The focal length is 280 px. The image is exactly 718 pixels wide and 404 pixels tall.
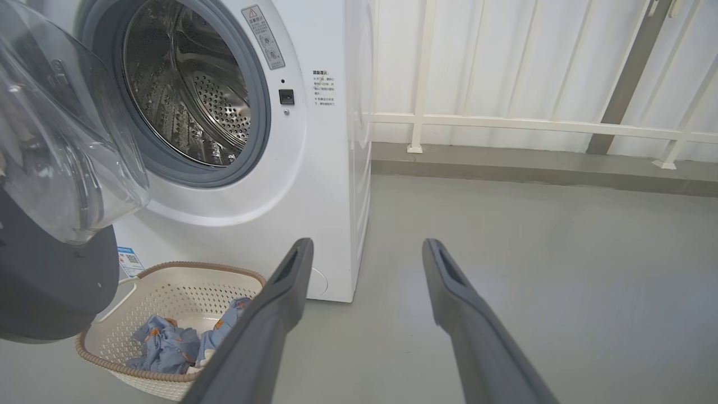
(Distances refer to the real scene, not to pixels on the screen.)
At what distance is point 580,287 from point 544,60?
2.871 feet

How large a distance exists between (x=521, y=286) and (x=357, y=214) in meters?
0.452

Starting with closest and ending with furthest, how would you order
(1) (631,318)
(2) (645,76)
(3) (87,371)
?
(3) (87,371), (1) (631,318), (2) (645,76)

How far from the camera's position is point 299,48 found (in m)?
0.352

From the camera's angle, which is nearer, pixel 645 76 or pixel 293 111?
pixel 293 111

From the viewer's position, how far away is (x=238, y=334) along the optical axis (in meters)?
0.061

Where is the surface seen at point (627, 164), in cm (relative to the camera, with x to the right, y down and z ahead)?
(117.8, -15.6, 115.6)

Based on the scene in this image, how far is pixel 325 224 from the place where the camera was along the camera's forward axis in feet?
1.625

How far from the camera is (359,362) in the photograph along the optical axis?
518 millimetres

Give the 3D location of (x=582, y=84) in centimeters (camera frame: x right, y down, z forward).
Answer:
(91.3, -46.8, 108.4)

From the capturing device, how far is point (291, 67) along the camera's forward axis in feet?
1.246

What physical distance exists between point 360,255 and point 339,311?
17.2cm

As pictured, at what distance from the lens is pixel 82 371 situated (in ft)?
1.648

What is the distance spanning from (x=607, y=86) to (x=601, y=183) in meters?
0.394

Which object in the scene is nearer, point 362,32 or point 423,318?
point 362,32

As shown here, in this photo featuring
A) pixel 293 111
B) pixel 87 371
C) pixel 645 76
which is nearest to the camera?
pixel 293 111

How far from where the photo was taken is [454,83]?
1154 mm

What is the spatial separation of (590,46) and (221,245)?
1.413m

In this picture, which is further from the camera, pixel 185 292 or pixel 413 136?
pixel 413 136

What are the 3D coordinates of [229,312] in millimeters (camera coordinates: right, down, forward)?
(-245, 217, 536)

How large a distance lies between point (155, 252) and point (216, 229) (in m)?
0.191

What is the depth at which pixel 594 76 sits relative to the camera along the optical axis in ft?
3.485

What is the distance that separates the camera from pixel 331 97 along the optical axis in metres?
0.378
